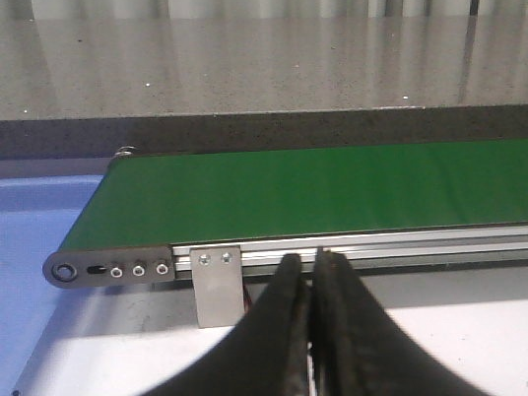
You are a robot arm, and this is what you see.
[INFO] the small metal bracket located at [215, 267] grip opening: 3 centimetres
[INFO] farther from camera (the green conveyor belt located at [252, 194] vs the small metal bracket located at [215, 267]): the green conveyor belt
